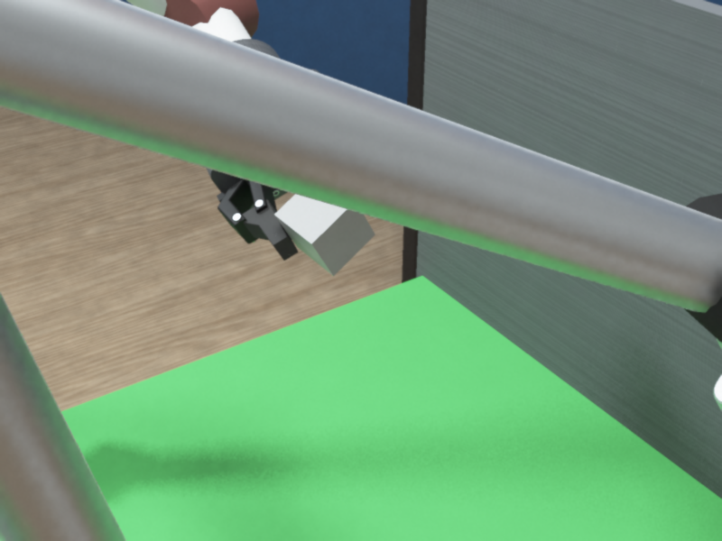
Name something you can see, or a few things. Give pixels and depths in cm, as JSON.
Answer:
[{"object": "block", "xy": [325, 231], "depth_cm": 51.5}]

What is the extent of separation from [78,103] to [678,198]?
0.585m

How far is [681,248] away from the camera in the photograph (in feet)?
1.482

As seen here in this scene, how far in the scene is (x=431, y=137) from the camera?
388 mm

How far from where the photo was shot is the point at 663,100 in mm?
773

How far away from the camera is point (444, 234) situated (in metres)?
0.413

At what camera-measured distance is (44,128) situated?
3473mm

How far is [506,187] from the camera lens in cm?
40.4

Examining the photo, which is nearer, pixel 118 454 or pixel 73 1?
pixel 73 1

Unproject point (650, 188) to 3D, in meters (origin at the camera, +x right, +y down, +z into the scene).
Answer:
(0.245, -0.069, 0.814)

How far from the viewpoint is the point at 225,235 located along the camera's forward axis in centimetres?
283.0

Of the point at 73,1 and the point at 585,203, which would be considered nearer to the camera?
the point at 73,1

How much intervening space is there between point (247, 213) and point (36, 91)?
235 mm

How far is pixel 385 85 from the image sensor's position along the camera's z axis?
11.049 feet

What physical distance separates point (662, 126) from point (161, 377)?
551 mm

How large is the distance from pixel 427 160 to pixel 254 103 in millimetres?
76

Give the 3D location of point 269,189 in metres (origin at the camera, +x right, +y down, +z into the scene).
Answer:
(-0.055, -0.048, 0.572)

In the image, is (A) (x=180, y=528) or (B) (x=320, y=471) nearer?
(A) (x=180, y=528)
